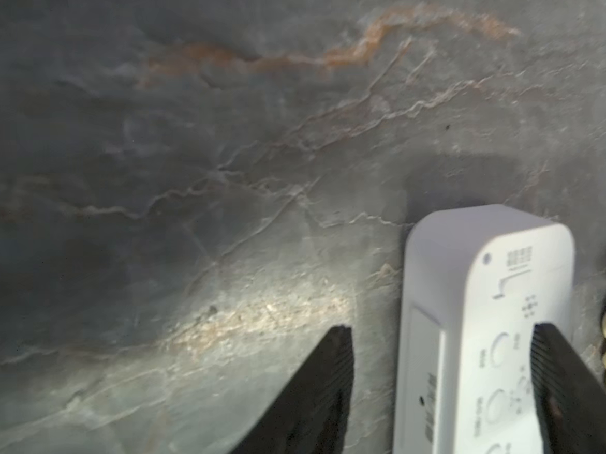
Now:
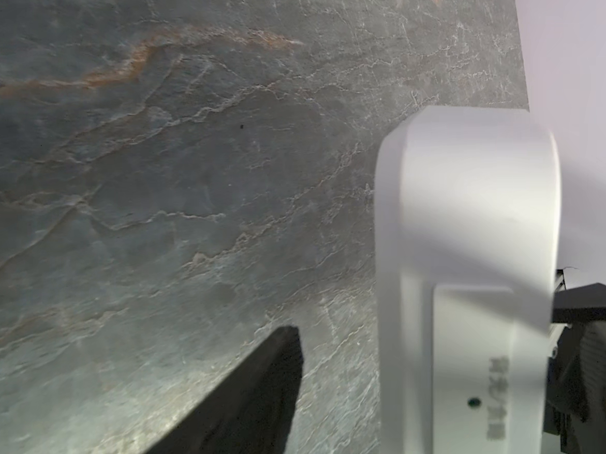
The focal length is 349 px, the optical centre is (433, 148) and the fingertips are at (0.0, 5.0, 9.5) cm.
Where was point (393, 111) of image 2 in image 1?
[589, 126]
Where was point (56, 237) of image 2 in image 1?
[276, 227]
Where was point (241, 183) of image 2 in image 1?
[436, 191]
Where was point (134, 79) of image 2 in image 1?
[365, 62]
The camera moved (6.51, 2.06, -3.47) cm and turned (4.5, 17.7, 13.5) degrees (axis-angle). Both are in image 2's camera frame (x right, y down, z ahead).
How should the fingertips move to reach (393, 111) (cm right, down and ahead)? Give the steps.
Match in image 1: (589, 126)
Lens distortion: small
Without the rotation = (589, 126) rotated by (-4.5, -17.7, -13.5) degrees = (467, 133)
Parallax in x = 467 - 393 = 74 px
Pixels from centre = 467 - 433 = 34 px
Depth = (focal length * move right - pixels from centre * move ahead) / parallax = (349 * 6.51 - 34 * (-3.47)) / 74 = (2271.99 - (-117.98)) / 74 = 2389.97 / 74 = 32.3 cm
Right of the camera: about -3.8 cm
Down from the camera: about -3.2 cm
Offset = (right, down, depth) - fingertips = (-3.8, -3.2, 32.3) - (0.0, 5.0, 9.5) = (-3.8, -8.2, 22.8) cm
Would the fingertips close on that exact spot? no
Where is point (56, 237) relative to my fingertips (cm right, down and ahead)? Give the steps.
Match in image 1: (276, 227)
Lens distortion: small
Without the rotation = (276, 227) rotated by (-4.5, -17.7, -13.5) degrees = (148, 335)
Parallax in y = 335 - 237 = 98 px
Pixels from centre = 335 - 148 = 187 px
Depth = (focal length * move down - pixels from centre * move ahead) / parallax = (349 * 2.06 - 187 * (-3.47)) / 98 = (718.94 - (-648.89)) / 98 = 1367.83 / 98 = 14.0 cm
Right of the camera: about -15.2 cm
Down from the camera: about 3.4 cm
Offset = (right, down, depth) - fingertips = (-15.2, 3.4, 14.0) - (0.0, 5.0, 9.5) = (-15.2, -1.6, 4.5) cm
Would the fingertips close on that exact spot? no
